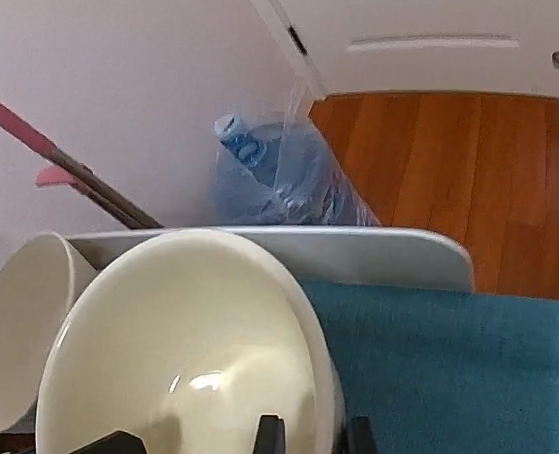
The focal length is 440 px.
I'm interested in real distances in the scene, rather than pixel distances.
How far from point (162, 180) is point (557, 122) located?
3.280 feet

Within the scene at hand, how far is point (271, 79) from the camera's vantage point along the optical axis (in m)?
1.233

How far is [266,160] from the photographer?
78.0 cm

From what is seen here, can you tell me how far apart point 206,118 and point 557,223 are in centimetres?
84.3

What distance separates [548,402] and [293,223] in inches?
26.95

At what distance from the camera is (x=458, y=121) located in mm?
1133

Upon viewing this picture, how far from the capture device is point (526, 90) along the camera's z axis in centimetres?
107.4

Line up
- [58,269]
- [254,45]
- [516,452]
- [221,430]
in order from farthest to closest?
[254,45] → [58,269] → [221,430] → [516,452]

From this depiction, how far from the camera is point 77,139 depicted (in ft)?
2.449

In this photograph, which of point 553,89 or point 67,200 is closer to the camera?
point 67,200

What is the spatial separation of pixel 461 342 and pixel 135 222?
463mm

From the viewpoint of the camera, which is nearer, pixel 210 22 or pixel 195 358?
pixel 195 358

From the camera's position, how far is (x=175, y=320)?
153 mm

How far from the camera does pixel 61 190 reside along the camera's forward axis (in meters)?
0.721

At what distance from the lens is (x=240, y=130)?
743mm

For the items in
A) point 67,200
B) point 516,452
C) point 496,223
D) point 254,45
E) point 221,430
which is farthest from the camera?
point 254,45

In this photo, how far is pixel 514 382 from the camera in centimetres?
12.9

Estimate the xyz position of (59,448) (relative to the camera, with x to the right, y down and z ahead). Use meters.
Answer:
(-0.080, 0.074, 0.127)

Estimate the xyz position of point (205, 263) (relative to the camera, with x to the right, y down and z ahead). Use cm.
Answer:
(-2.3, 1.1, 13.7)

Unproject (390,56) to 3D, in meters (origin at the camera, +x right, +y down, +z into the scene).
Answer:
(0.304, -0.503, 1.178)

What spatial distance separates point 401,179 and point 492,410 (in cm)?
102.4

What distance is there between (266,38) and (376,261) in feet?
3.893

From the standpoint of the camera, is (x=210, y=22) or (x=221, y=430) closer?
(x=221, y=430)
